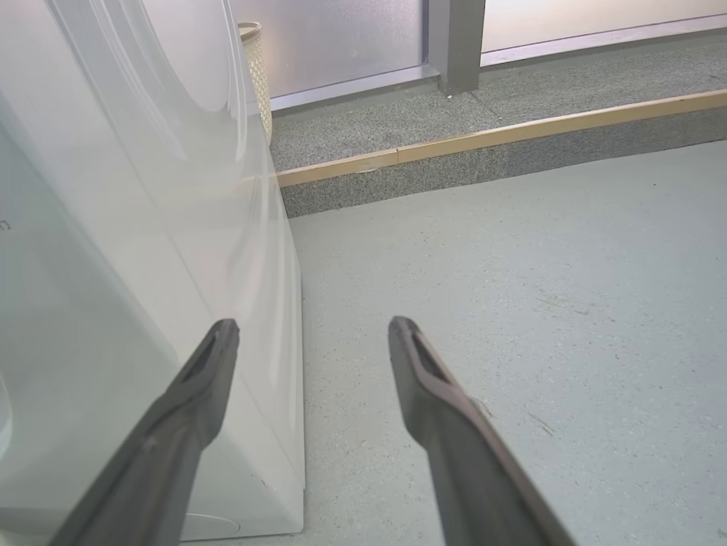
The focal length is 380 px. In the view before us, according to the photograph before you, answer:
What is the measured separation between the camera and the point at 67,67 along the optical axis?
115 millimetres

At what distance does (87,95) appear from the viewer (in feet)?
0.406

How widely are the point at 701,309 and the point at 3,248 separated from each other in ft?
2.340

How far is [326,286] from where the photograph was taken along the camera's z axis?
25.18 inches

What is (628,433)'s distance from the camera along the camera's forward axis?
0.441 metres

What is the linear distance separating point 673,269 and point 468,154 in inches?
14.64

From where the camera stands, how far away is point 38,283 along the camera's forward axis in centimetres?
12.4

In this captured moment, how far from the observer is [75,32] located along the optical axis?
0.396ft

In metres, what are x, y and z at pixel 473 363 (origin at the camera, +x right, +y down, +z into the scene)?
(0.142, 0.118, 0.521)

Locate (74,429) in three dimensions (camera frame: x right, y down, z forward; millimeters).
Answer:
(-162, 88, 193)

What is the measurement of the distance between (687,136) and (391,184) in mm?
587

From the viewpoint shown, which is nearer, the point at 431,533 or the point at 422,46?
the point at 431,533

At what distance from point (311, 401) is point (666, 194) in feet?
2.327

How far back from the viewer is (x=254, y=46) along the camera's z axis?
0.645m

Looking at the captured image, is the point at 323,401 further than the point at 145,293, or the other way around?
the point at 323,401

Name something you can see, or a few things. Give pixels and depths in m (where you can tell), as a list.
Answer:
- wicker bin (257,65)
- wooden strip (517,136): 0.760 m
- machine (12,267): 0.118 m

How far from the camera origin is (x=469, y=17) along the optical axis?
0.784 metres

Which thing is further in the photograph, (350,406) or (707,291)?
(707,291)
